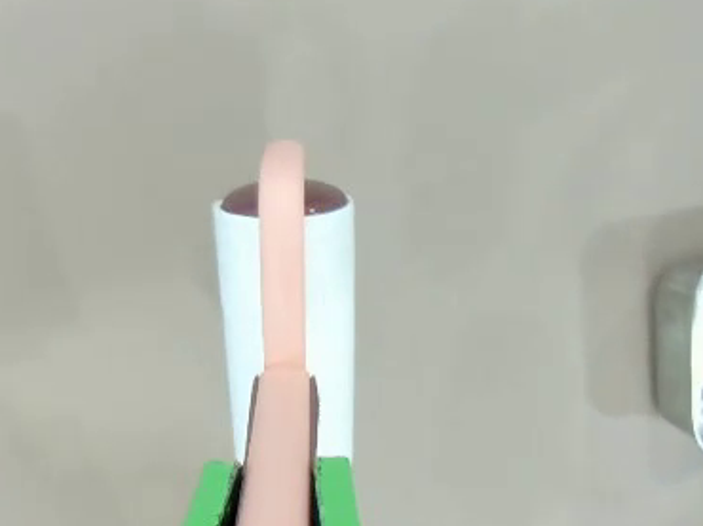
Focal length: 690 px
What distance separates the roller at pixel (285, 306) from the camera? Reply in plain English.
Looks like 0.185 meters.
What distance separates the surface at (4, 190) from the camera? Reply in plain English.
Looks like 0.328 meters.
What distance separates the surface at (363, 97) from the camera? Reply in plain English.
Looks like 0.376 meters.
What distance separates the surface at (595, 50) from the camera? Reply in plain English.
Looks like 0.414 meters.
